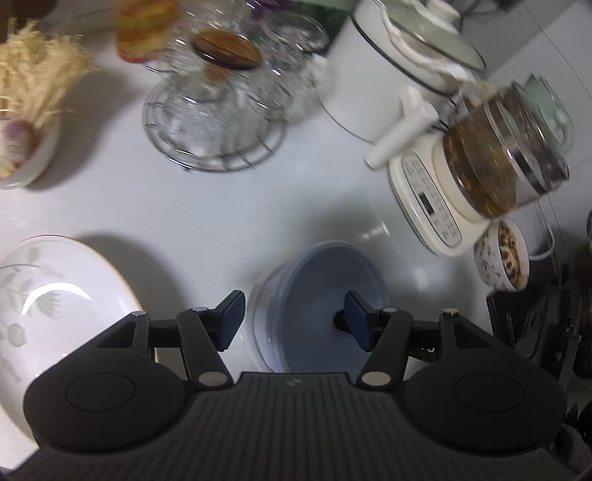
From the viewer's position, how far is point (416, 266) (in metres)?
0.336

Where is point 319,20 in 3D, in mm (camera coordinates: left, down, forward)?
(-35, -308, 317)

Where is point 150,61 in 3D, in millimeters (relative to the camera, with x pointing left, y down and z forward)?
(200, -235, 291)

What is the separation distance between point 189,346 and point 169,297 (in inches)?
6.79

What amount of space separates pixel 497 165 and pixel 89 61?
466mm

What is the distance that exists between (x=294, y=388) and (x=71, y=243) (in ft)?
0.658

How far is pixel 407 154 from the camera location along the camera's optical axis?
0.344 metres

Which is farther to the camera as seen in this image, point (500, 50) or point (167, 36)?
point (500, 50)

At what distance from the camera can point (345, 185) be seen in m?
0.333

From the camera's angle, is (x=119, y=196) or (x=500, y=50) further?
(x=500, y=50)

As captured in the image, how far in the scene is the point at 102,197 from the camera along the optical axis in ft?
0.743

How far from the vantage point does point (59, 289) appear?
0.176 meters

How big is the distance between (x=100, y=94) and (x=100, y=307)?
0.258 m

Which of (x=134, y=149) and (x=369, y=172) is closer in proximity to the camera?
(x=134, y=149)

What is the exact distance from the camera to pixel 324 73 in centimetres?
33.1

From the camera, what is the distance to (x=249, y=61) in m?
0.172

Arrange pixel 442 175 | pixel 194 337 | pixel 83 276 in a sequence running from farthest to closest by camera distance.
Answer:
1. pixel 442 175
2. pixel 83 276
3. pixel 194 337

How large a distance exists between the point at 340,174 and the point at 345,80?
0.121 m

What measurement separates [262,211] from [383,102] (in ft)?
0.630

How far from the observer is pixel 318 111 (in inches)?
14.12

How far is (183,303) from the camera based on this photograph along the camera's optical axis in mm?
229

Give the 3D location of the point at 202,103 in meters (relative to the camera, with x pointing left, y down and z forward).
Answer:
(0.074, -0.102, 0.195)

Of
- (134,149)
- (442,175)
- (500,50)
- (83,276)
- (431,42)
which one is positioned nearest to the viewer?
(83,276)
